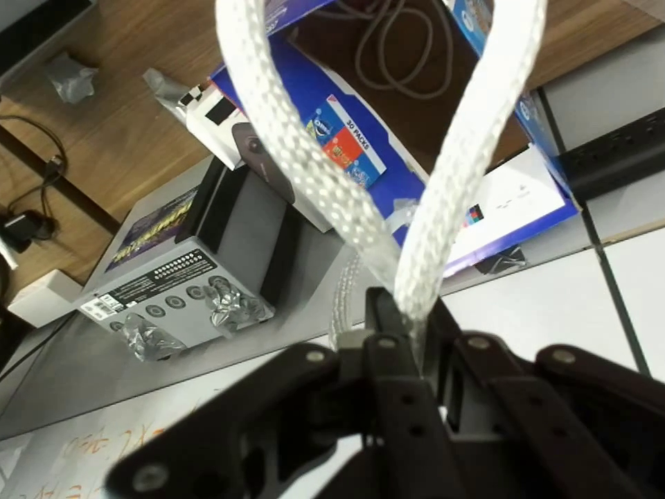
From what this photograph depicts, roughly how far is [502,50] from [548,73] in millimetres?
484

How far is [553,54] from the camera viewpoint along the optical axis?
0.549 meters

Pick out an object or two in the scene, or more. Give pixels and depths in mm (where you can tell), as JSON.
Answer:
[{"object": "white rope", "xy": [309, 176]}, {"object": "power strip", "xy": [656, 132], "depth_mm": 428}, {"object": "thin pale cord", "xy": [395, 83]}]

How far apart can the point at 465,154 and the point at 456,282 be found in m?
0.375

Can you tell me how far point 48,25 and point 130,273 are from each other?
0.862ft

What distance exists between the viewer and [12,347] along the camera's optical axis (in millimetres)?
977

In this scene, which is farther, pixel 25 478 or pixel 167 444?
pixel 25 478

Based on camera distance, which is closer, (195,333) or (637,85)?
(637,85)

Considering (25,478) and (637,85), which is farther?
(25,478)

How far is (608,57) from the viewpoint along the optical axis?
0.565 m

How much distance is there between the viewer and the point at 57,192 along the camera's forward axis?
767 millimetres

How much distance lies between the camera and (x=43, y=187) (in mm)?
762

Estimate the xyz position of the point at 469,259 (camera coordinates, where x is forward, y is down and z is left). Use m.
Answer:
(0.472, 0.009, -0.125)

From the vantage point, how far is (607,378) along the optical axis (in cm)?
11.4

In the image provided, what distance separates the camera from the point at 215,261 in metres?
0.534

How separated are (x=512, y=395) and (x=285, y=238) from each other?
578 mm

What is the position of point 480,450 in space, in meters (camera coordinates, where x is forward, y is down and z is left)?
(0.094, 0.037, -0.027)

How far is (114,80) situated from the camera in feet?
2.060
